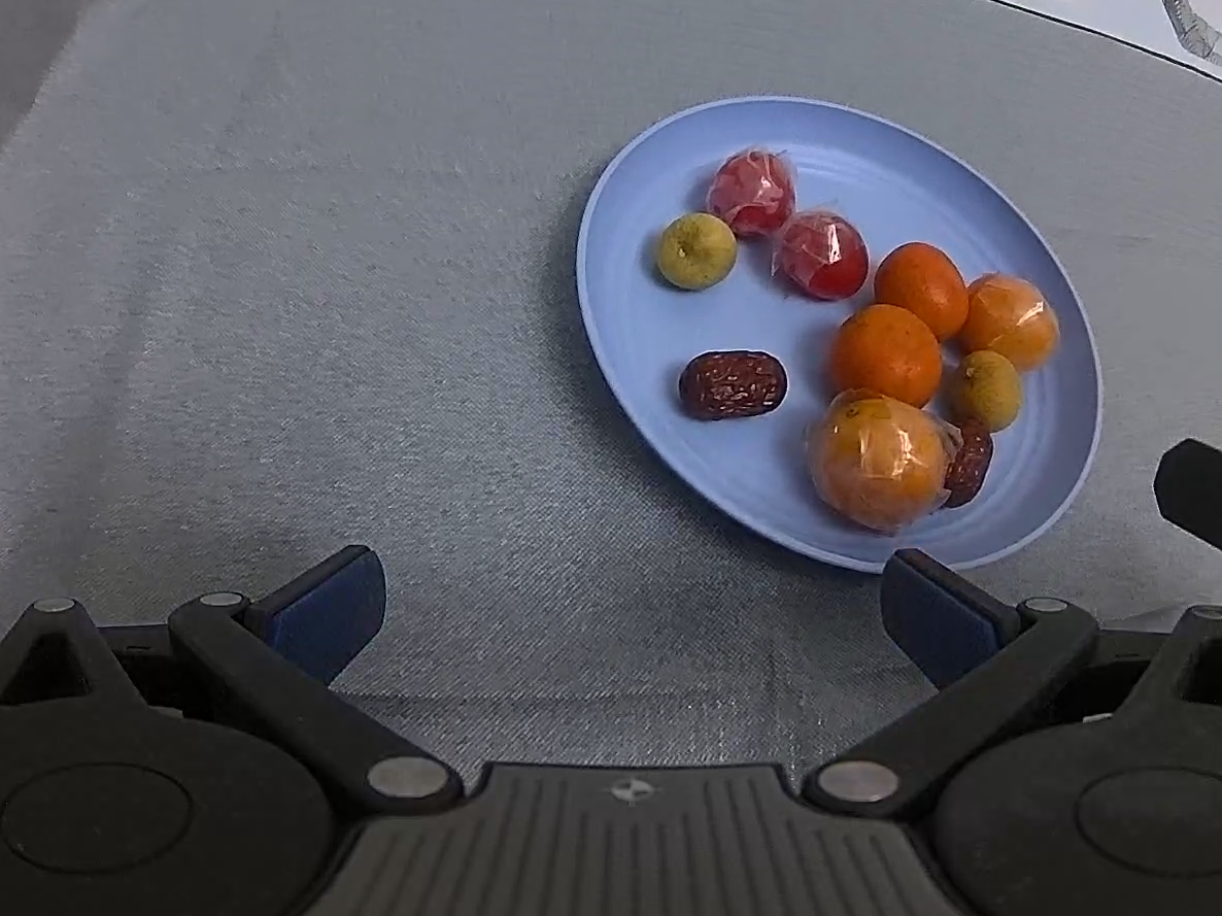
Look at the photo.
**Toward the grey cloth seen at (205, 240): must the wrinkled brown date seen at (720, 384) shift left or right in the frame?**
left

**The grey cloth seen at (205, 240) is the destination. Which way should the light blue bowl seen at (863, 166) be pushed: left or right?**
left

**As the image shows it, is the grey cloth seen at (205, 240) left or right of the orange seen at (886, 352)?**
left

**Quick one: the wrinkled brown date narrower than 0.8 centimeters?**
No

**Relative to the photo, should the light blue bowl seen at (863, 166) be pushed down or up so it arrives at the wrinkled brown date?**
down

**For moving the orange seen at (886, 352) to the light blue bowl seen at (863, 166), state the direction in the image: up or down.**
up

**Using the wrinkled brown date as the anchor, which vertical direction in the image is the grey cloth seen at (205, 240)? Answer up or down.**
up

